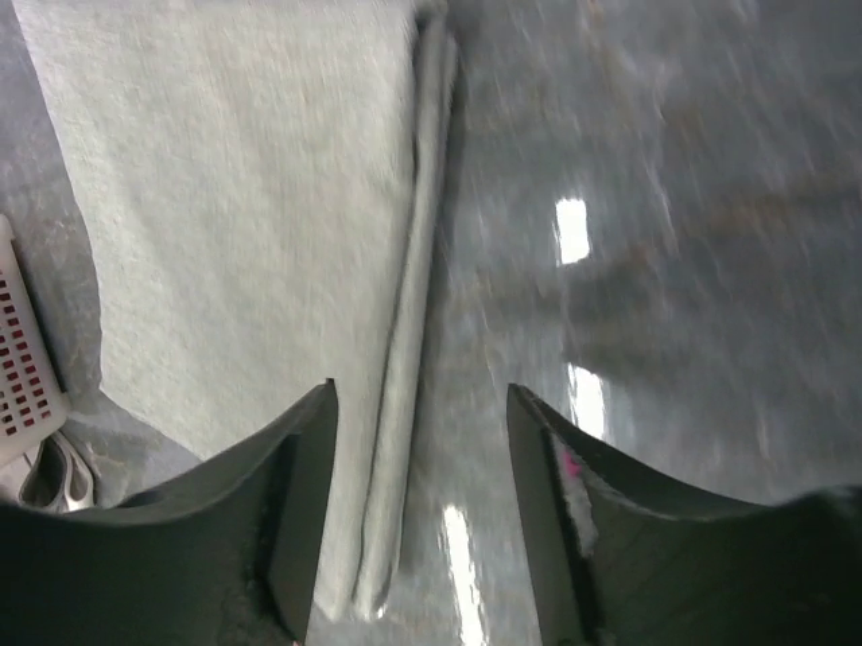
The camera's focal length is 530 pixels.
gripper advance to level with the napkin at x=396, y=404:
0.028 metres
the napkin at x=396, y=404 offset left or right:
left 0.010 metres
